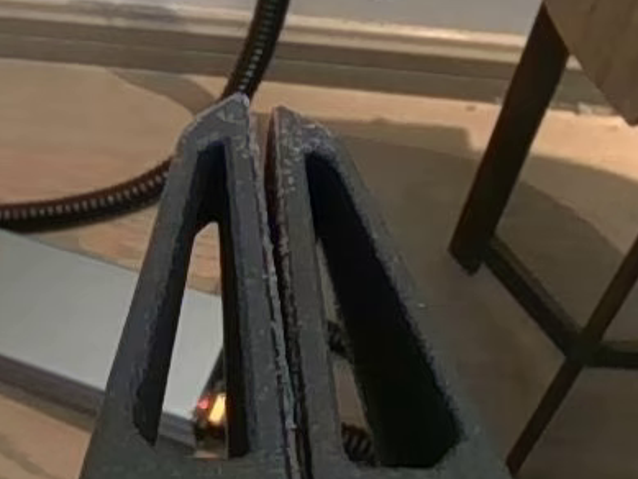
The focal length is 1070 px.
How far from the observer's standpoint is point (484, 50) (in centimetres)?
95.5

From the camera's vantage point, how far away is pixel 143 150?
91.9 cm

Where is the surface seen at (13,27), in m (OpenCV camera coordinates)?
(-0.277, -0.192, 0.927)

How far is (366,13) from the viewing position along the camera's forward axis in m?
0.929

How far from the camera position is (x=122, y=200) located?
884mm

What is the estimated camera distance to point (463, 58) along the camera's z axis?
3.163ft

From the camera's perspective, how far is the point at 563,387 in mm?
790

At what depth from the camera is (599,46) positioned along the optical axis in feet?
1.459

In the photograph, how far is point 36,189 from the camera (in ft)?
2.901

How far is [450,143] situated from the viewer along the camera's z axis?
0.976m
